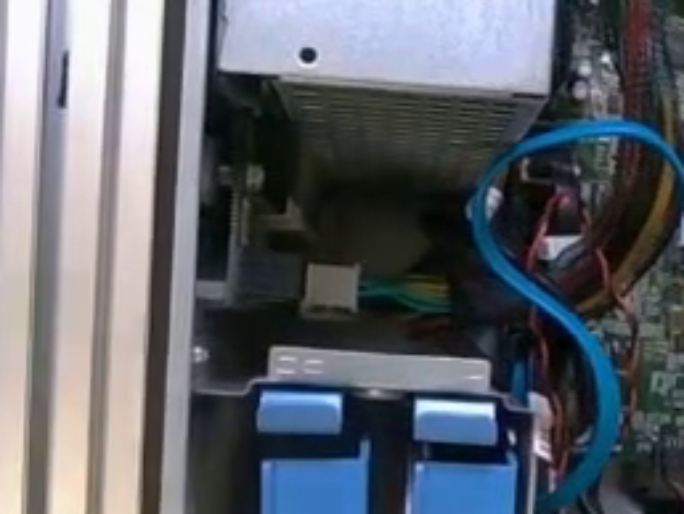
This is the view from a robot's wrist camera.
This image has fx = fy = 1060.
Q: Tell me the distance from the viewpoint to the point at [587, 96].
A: Around 31.4 cm.
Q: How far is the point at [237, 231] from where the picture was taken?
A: Around 22.2 cm.
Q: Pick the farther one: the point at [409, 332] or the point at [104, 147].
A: The point at [104, 147].
